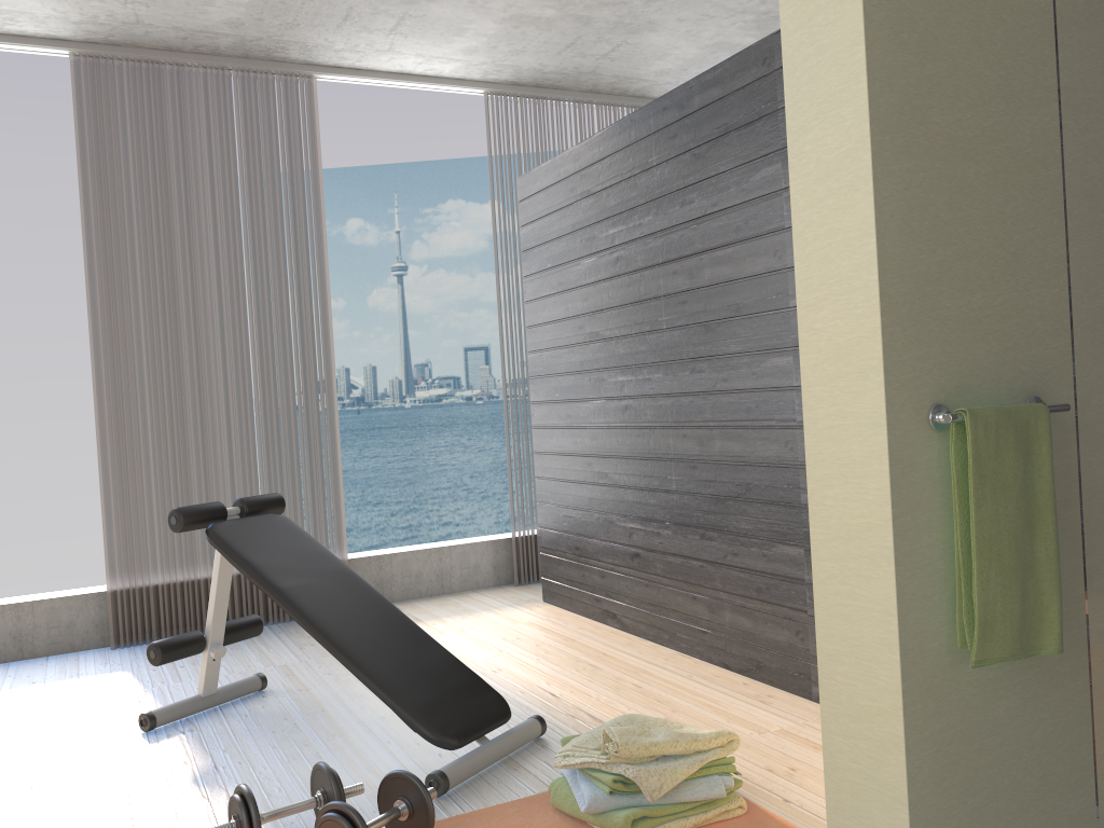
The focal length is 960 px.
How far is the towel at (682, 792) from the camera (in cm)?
238.6
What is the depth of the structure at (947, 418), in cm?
164.0
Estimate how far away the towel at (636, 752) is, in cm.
237.8
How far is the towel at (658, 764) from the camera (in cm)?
240.5
